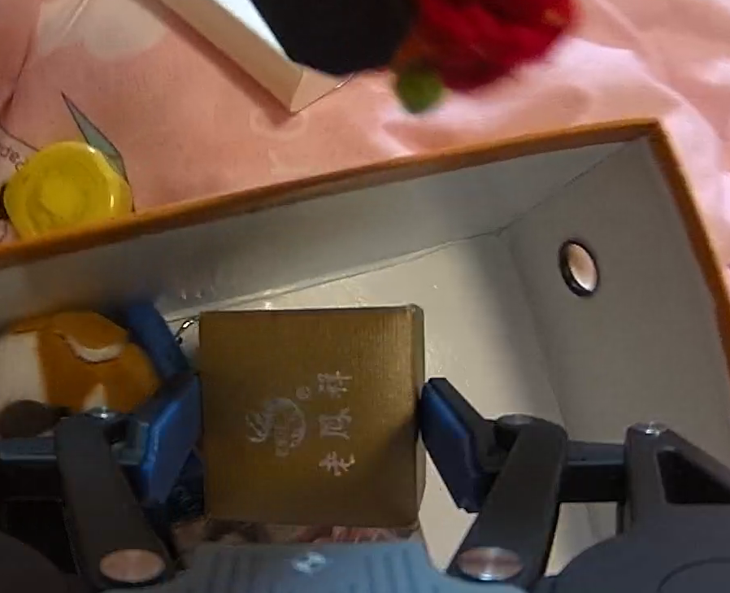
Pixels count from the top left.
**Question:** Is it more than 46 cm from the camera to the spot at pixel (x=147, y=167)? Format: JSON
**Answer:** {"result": false}

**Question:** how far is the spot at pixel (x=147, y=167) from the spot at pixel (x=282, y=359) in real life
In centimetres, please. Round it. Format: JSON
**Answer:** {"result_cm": 15}

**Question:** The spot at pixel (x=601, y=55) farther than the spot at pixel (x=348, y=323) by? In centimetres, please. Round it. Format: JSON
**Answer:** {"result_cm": 14}

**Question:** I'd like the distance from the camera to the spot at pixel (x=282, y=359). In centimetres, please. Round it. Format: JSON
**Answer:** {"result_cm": 13}

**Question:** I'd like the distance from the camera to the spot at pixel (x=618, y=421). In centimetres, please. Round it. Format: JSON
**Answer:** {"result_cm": 23}

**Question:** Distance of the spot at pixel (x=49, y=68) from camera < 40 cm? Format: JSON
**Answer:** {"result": true}

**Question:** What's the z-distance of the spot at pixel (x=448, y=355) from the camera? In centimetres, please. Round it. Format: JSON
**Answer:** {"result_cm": 26}

